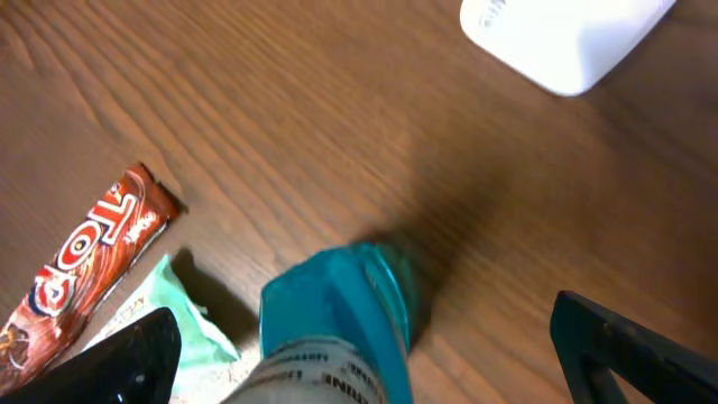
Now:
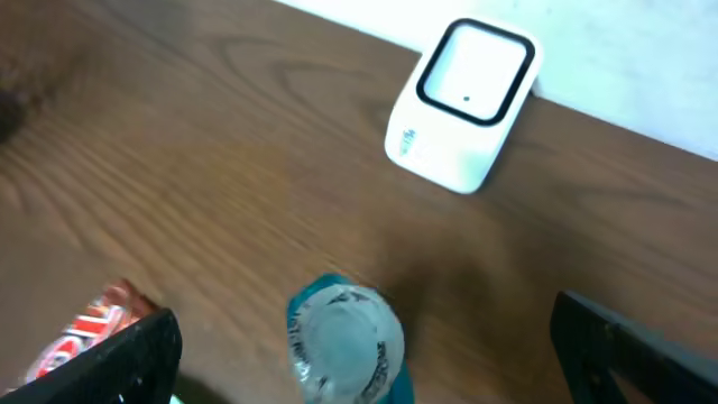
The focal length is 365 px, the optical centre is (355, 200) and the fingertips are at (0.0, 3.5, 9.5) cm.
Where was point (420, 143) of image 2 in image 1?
[513, 12]
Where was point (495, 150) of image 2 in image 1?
[643, 29]
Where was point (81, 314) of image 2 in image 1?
[100, 200]
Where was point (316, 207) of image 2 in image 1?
[356, 94]
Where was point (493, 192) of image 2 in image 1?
[608, 94]
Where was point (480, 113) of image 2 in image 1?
out of view
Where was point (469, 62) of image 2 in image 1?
out of view
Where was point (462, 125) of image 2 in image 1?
out of view
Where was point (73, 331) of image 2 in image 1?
[93, 216]
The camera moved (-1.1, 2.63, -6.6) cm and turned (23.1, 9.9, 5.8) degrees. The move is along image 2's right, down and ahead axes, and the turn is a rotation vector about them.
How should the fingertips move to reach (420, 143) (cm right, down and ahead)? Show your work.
In image 1: (513, 12)
Lens distortion: small
Without the rotation = (513, 12) rotated by (-23.1, -9.9, -5.8) degrees = (420, 169)
Disparity in y = 169 - 143 = 26 px
Pixels from centre = 169 - 200 = -31 px
Depth = (focal length * move down - pixels from centre * move ahead) / disparity = (365 * 2.63 - (-31) * (-6.6)) / 26 = (959.95 - 204.6) / 26 = 755.35 / 26 = 29.1 cm
Right of the camera = (x - centre x) * depth / focal length = (420 - 355) * 29.1 / 365 = 5.2 cm
Down from the camera = (y - centre y) * depth / focal length = (143 - 200) * 29.1 / 365 = -4.5 cm
From the fingertips = (right, down, depth) - fingertips = (5.2, -4.5, 29.1) - (0.0, 3.5, 9.5) = (5.2, -8.0, 19.6) cm
Between the fingers? no
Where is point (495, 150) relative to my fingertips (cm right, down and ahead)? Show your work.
In image 1: (643, 29)
Lens distortion: small
Without the rotation = (643, 29) rotated by (-23.1, -9.9, -5.8) degrees = (522, 176)
Disparity in x = 522 - 495 = 27 px
Pixels from centre = 522 - 355 = 167 px
Depth = (focal length * move right - pixels from centre * move ahead) / disparity = (365 * (-1.1) - 167 * (-6.6)) / 27 = (-401.5 - (-1102.2)) / 27 = 700.7 / 27 = 26.0 cm
Right of the camera = (x - centre x) * depth / focal length = (495 - 355) * 26.0 / 365 = 10.0 cm
Down from the camera = (y - centre y) * depth / focal length = (150 - 200) * 26.0 / 365 = -3.6 cm
From the fingertips = (right, down, depth) - fingertips = (10.0, -3.6, 26.0) - (0.0, 3.5, 9.5) = (10.0, -7.1, 16.5) cm
Between the fingers? no
